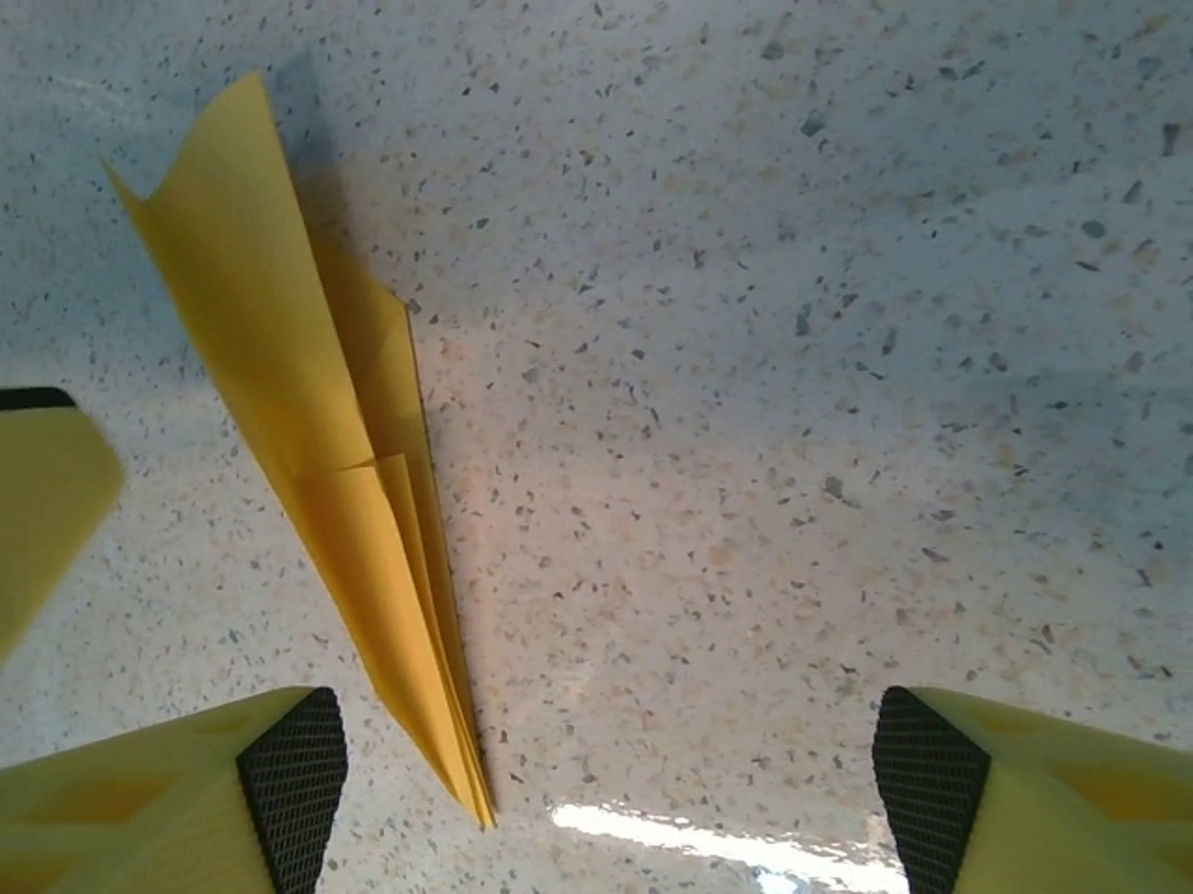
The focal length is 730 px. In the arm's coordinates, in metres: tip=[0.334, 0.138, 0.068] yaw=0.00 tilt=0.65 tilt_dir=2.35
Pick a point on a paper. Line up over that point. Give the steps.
Paper: at (304, 343)
Going straight down, the gripper lands at: (753, 621)
Error right in the picture ~ -0.109 m
Error up in the picture ~ 0.063 m
Picture right, in the arm's axes = (cos(yaw), sin(yaw)) = (cos(0.00), sin(0.00)) = (1.000, 0.000)
Picture up, in the arm's axes = (-sin(yaw), cos(yaw)) = (0.000, 1.000)
Move = error right * picture right + error up * picture up = -0.109 * (1.000, 0.000) + 0.063 * (0.000, 1.000) = (-0.109, 0.063) m
New position = tip + move = (0.334, 0.138) + (-0.109, 0.063) = (0.225, 0.201) m
Distance to move = sqrt((-0.109)**2 + 0.063**2) = 0.126 m
Already lined up (within 0.02 m)? 0.126 >= 0.02, so no
